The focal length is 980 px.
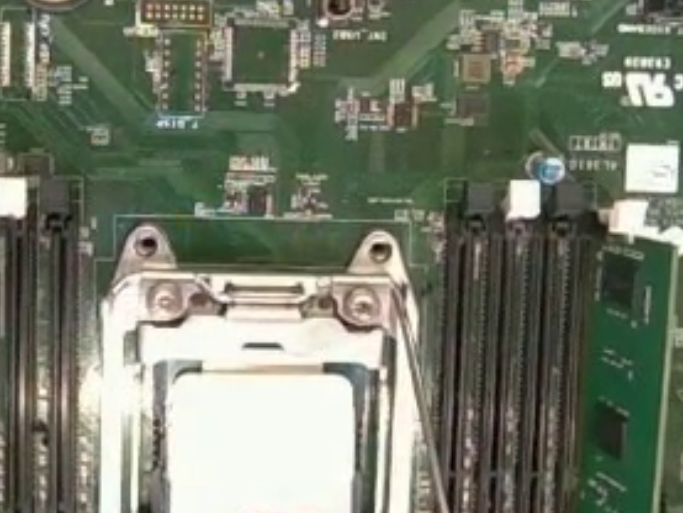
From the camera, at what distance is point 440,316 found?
24.2 centimetres

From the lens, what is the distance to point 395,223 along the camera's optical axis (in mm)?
238

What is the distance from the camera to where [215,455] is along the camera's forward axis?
23.2 centimetres

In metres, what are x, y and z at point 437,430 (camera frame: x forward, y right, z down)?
(0.245, 0.023, 0.042)

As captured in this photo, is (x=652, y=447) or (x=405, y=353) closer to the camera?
(x=652, y=447)

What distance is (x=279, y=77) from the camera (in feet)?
0.753

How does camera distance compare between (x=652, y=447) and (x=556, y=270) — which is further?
(x=556, y=270)

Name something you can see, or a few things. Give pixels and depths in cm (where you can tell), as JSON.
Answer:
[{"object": "thin wire locking lever", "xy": [430, 445]}, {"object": "cpu cover", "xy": [255, 304], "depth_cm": 23.1}]

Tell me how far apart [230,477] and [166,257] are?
0.176 feet

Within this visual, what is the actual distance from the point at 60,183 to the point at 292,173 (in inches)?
2.17

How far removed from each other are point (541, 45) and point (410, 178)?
0.147ft

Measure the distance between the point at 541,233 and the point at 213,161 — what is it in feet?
0.261

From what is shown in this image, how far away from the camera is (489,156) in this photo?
240mm

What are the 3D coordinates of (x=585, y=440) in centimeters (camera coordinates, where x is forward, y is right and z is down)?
(24.2, 5.7, 4.3)

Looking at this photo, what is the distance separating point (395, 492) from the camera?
9.71 inches

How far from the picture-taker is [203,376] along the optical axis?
9.01 inches

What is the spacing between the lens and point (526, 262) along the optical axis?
0.792 feet
